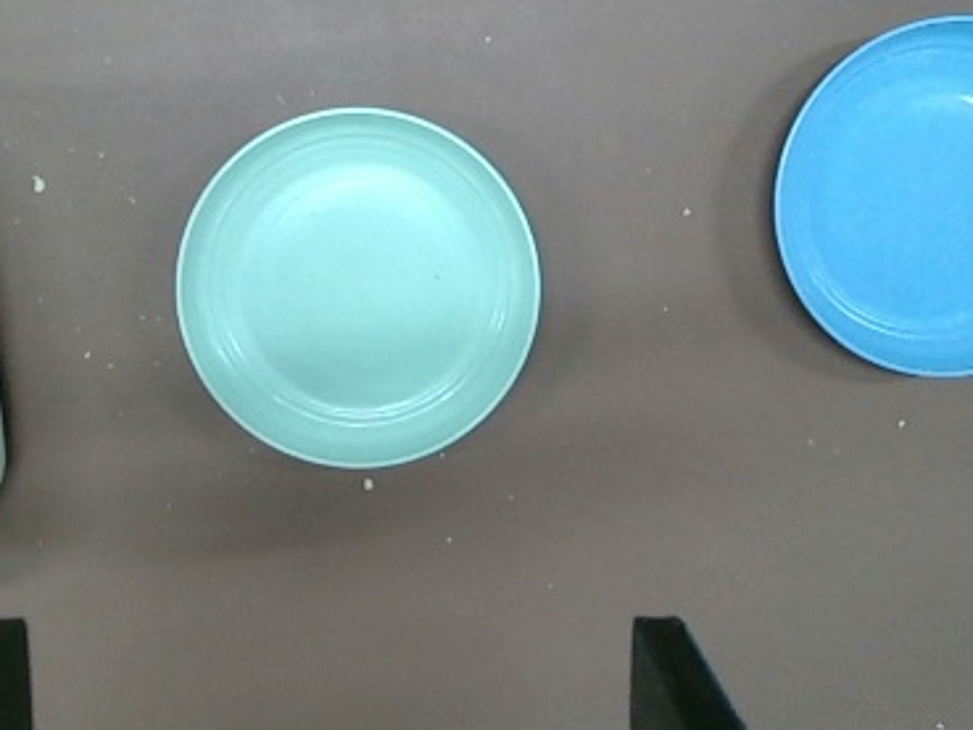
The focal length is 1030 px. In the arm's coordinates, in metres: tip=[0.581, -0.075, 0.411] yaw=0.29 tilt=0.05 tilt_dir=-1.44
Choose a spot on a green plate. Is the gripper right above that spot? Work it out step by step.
Green plate: pixel (357, 254)
Where the gripper would land: (386, 265)
Error right in the image ~ -0.016 m
Error up in the image ~ 0.006 m
Image right, in the arm's axes = (cos(yaw), sin(yaw)) = (cos(0.29), sin(0.29)) = (0.958, 0.286)
Image up, in the arm's axes = (-sin(yaw), cos(yaw)) = (-0.286, 0.958)
Move = error right * image right + error up * image up = -0.016 * (0.958, 0.286) + 0.006 * (-0.286, 0.958) = (-0.017, 0.001) m
Target = tip + move = (0.581, -0.075) + (-0.017, 0.001) = (0.564, -0.074) m
Distance to move = sqrt((-0.017)**2 + 0.001**2) = 0.017 m
Lined up (within 0.02 m)? 0.017 < 0.02, so yes
